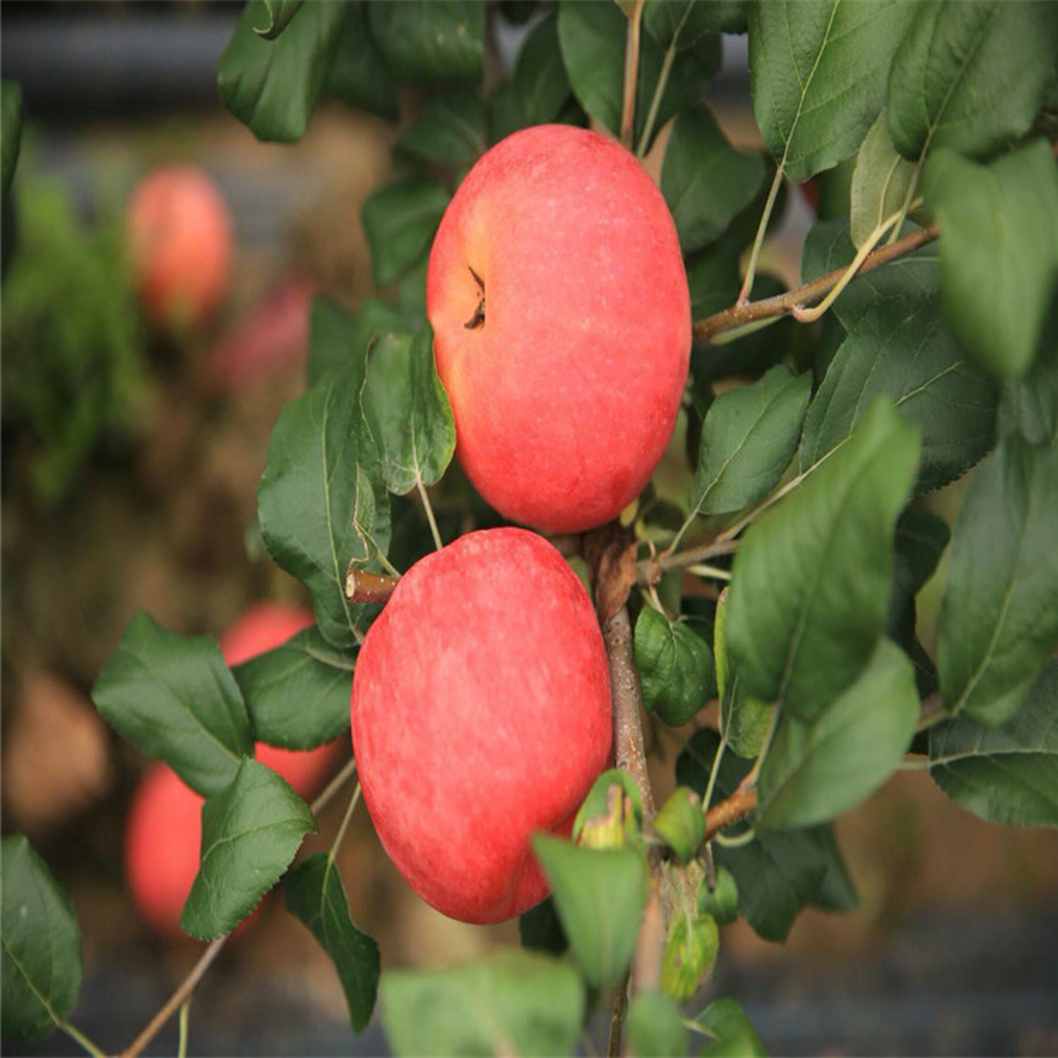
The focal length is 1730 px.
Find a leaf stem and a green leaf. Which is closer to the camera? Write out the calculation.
Leaf stem: pixel (759, 239), depth ≈ 35.8 cm
Green leaf: pixel (821, 570), depth ≈ 28.9 cm
Comparison: 28.9 < 35.8
Closer to the camera: green leaf
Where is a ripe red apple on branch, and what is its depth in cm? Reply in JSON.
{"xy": [559, 326], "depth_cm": 33.8}
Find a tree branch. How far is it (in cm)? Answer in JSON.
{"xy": [807, 291], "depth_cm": 35.3}
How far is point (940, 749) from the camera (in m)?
0.333
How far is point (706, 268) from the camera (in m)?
0.410
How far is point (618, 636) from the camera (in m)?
0.363
